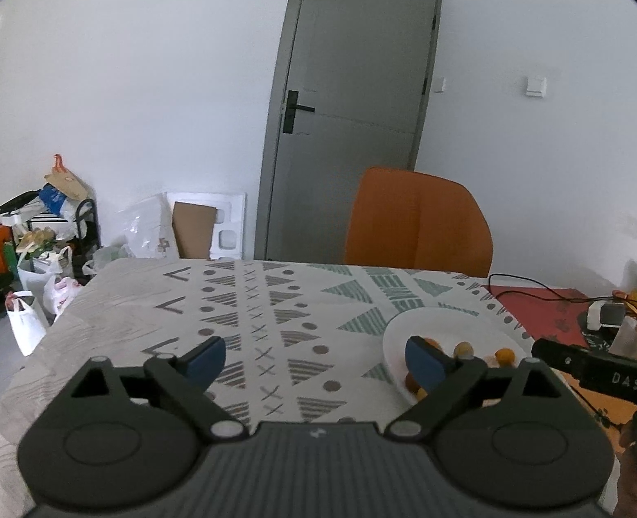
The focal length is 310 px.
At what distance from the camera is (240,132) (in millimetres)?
1469

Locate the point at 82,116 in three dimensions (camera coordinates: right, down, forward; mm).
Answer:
(-1328, -817, 1191)

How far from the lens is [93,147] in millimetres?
1290

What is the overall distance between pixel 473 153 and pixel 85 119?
2.044 meters

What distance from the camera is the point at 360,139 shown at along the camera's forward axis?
5.253ft

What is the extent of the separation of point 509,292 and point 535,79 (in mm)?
873

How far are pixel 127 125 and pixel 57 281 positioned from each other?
2.938 feet

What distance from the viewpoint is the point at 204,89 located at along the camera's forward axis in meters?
1.327

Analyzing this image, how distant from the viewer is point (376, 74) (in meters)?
1.450

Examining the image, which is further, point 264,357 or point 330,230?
point 330,230

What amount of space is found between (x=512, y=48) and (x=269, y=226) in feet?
5.156

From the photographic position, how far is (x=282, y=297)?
0.421 metres

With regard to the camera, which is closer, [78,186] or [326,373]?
[326,373]

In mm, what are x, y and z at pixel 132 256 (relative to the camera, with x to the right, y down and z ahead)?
(-972, -22, 1387)

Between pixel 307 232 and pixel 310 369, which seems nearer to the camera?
pixel 310 369

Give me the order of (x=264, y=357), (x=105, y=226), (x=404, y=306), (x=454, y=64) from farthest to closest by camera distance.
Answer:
(x=105, y=226)
(x=454, y=64)
(x=404, y=306)
(x=264, y=357)

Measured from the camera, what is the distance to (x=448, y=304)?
470 mm

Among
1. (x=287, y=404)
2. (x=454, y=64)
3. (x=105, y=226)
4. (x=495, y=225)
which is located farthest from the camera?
(x=105, y=226)

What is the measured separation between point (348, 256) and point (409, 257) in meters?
0.219

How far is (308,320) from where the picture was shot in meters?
0.380

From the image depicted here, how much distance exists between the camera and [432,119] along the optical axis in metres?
1.525

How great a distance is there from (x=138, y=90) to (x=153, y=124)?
0.229m

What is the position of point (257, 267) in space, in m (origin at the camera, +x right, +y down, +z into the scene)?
(-0.099, 0.014, 0.489)
